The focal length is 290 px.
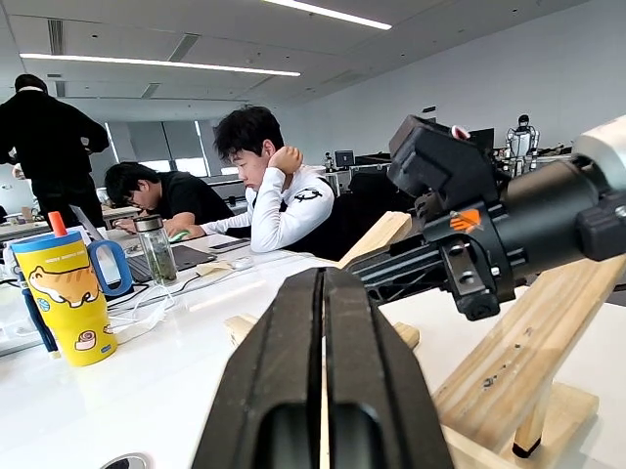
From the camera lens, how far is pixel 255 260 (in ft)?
2.968

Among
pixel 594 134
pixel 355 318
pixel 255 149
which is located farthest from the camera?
pixel 255 149

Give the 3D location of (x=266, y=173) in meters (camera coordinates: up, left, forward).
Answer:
(0.271, 0.174, 0.969)

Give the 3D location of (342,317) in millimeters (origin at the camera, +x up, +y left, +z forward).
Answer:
(-14, -5, 69)

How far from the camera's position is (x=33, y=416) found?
1.210 feet

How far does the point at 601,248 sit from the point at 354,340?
0.422 ft

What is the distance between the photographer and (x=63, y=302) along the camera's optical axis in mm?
434

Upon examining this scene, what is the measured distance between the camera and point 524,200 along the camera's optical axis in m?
0.141

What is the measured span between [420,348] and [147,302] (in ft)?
1.969

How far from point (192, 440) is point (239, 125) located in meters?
0.886

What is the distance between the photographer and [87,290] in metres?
0.457

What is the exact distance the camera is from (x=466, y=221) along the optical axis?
14.4 cm

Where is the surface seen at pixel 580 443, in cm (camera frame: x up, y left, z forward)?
(-16.3, -22.7, 25.3)

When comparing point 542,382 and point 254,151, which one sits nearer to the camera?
point 542,382

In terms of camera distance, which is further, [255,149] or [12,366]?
[255,149]

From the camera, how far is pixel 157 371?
1.408 ft

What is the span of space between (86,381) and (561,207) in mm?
571

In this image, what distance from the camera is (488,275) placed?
5.62 inches

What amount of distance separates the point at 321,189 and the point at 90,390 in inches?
31.76

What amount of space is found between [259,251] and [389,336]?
3.008ft

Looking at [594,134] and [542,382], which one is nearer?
[594,134]

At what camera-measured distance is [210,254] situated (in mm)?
1007

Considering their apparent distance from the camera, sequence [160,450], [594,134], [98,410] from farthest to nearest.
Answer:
[98,410] → [160,450] → [594,134]
